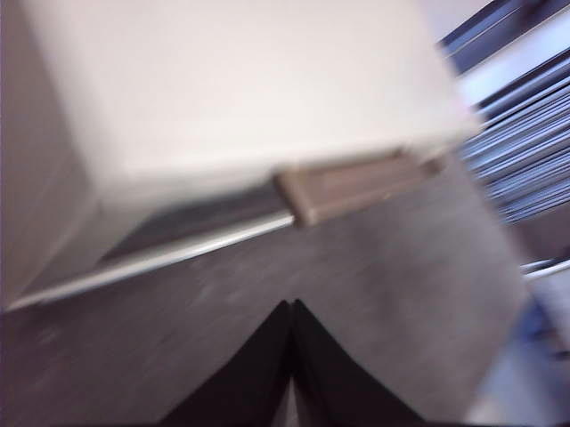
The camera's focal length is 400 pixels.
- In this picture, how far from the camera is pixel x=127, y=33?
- 5.0 in.
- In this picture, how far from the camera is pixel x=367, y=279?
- 19.4 in.
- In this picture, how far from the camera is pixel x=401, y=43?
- 10.6 in.
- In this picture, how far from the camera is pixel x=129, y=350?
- 11.3 in.
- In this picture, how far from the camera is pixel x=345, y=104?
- 7.7 in.
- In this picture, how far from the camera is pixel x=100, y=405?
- 10.3 in.
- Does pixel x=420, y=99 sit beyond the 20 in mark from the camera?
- No.
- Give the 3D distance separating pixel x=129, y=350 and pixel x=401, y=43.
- 11.1 in.
